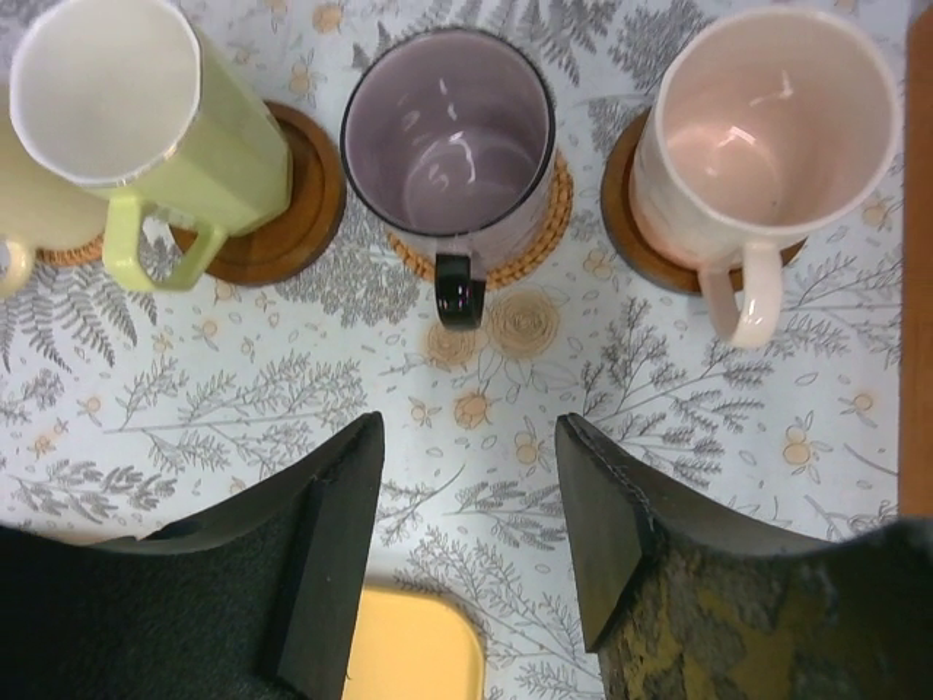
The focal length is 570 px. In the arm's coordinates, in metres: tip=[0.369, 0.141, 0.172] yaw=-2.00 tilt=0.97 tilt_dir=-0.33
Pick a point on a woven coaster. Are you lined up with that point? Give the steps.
Woven coaster: at (522, 266)
Where the gripper would land if lowered straight down: (514, 418)
Offset right in the image ≈ 0.005 m
Offset up in the image ≈ 0.083 m
Image right, in the arm's axes = (cos(yaw), sin(yaw)) = (cos(-2.00), sin(-2.00)) = (-0.416, -0.909)
Image up, in the arm's axes = (-sin(yaw), cos(yaw)) = (0.909, -0.416)
Move = offset right × image right + offset up × image up = 0.005 × (-0.416, -0.909) + 0.083 × (0.909, -0.416) = (0.073, -0.039) m
Target = tip + move = (0.369, 0.141) + (0.073, -0.039) = (0.442, 0.102) m
Length of the move = √(0.073² + (-0.039)²) = 0.083 m
Lined up (within 0.02 m)? 0.083 ≥ 0.02, so no
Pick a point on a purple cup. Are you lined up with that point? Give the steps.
Purple cup: at (448, 120)
Where the gripper would land if lowered straight down: (514, 418)
Offset right in the image ≈ -0.031 m
Offset up in the image ≈ 0.152 m
Image right, in the arm's axes = (cos(yaw), sin(yaw)) = (cos(-2.00), sin(-2.00)) = (-0.416, -0.909)
Image up, in the arm's axes = (-sin(yaw), cos(yaw)) = (0.909, -0.416)
Move = offset right × image right + offset up × image up = -0.031 × (-0.416, -0.909) + 0.152 × (0.909, -0.416) = (0.151, -0.035) m
Target = tip + move = (0.369, 0.141) + (0.151, -0.035) = (0.520, 0.106) m
Length of the move = √(0.151² + (-0.035)²) = 0.155 m
Lined up (within 0.02 m)? 0.155 ≥ 0.02, so no
